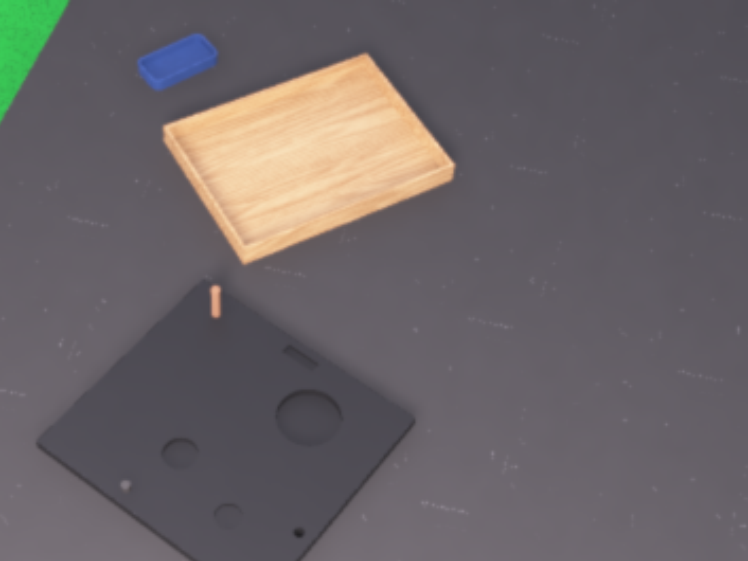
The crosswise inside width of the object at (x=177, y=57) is 3.0 centimeters.
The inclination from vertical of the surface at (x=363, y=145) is 90°.
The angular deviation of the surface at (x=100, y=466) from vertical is 90°.
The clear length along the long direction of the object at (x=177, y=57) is 6.4 centimeters.
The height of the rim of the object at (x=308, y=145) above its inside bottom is 1.6 centimeters.
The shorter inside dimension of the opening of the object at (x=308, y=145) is 14.5 centimeters.
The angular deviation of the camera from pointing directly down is 37°.
